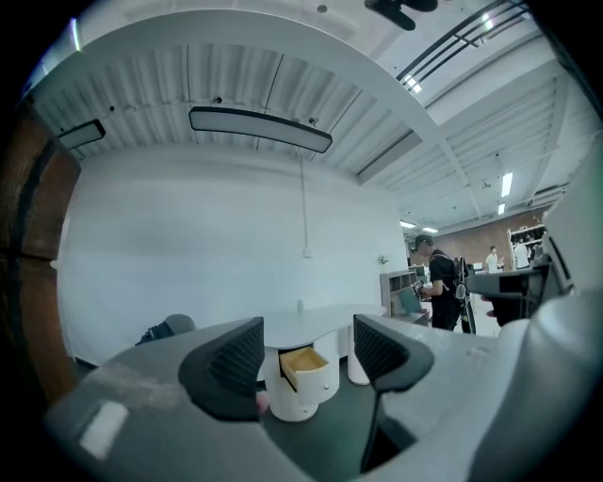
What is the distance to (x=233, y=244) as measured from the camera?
1.176 m

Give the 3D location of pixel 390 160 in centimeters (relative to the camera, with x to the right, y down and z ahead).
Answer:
(102.7, -100.6, 140.0)

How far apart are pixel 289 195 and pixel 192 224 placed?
1001mm

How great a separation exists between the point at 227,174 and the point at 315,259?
126.8cm

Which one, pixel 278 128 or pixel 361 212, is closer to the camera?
pixel 278 128

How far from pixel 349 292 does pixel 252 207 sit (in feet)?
4.579

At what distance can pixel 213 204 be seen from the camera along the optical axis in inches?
45.75

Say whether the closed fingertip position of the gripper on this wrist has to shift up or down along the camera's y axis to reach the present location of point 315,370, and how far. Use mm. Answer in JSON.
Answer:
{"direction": "down", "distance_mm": 490}

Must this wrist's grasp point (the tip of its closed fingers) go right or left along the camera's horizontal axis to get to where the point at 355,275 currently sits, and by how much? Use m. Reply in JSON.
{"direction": "right", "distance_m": 0.612}

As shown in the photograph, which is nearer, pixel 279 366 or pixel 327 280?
pixel 279 366

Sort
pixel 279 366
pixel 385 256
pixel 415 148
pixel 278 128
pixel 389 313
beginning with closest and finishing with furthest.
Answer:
1. pixel 279 366
2. pixel 278 128
3. pixel 415 148
4. pixel 389 313
5. pixel 385 256

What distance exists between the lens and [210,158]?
3.984 feet

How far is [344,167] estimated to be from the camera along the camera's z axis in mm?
1816

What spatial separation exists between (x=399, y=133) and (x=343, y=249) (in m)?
1.496

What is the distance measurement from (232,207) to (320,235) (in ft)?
3.124

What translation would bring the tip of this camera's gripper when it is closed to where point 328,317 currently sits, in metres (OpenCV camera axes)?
(0.177, 0.519, 0.916)

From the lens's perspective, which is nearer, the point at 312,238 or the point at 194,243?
the point at 194,243

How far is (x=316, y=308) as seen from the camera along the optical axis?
1.364 meters

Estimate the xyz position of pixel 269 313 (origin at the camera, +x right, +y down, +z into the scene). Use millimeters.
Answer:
(-309, 625, 1179)

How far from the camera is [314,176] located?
5.543ft

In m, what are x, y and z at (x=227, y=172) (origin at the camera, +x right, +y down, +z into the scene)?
(-0.792, -0.740, 1.267)

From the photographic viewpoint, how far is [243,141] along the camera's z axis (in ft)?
4.342

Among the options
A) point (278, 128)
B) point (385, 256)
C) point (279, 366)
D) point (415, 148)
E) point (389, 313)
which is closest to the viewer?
point (279, 366)

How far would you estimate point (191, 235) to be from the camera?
3.409 ft

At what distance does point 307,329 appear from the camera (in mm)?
809

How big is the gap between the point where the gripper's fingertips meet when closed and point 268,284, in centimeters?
120.9

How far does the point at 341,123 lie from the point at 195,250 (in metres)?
1.817
